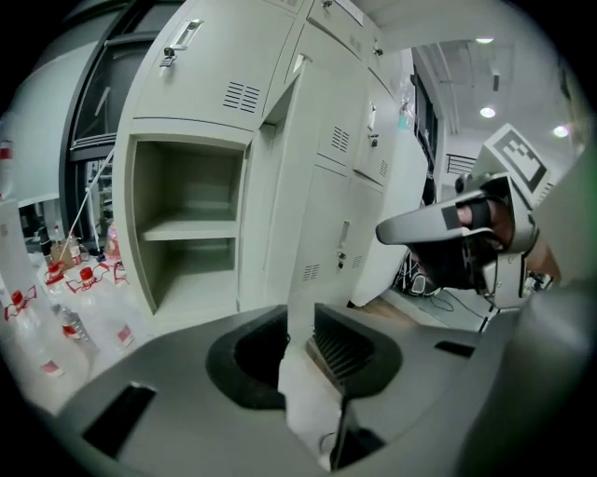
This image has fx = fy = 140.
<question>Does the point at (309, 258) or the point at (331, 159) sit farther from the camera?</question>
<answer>the point at (309, 258)</answer>
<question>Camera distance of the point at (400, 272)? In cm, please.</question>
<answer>94.9 centimetres</answer>
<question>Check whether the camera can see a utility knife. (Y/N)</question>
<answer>N</answer>
